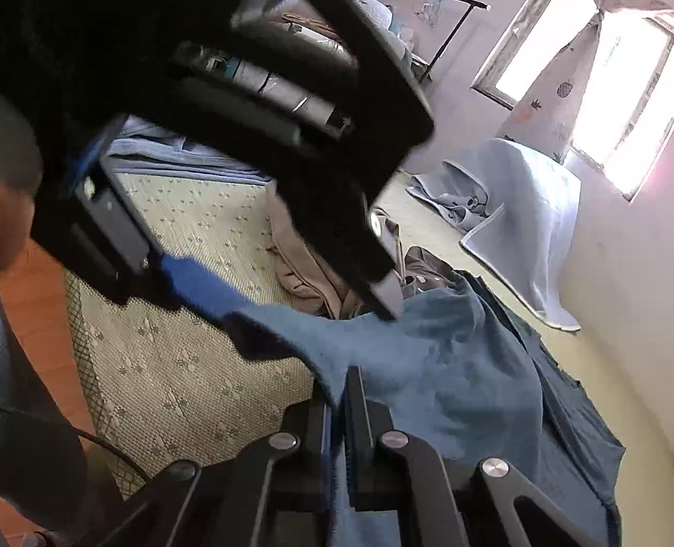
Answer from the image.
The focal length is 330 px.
<question>What is the true 3D distance from the surface at (101,333) to the surface at (272,204)?</question>
<answer>10.7 inches</answer>
<question>So which is further, the surface at (283,474) or the surface at (529,67)?</question>
<answer>The surface at (529,67)</answer>
<question>What's the camera's distance to the surface at (609,222)?</question>
<answer>39.8 inches</answer>
<question>How far away from the viewer does the surface at (101,333) sit?</question>
<answer>7.4 inches</answer>
<question>How far back from the lens is the surface at (376,498)?</question>
<answer>2.5 inches</answer>
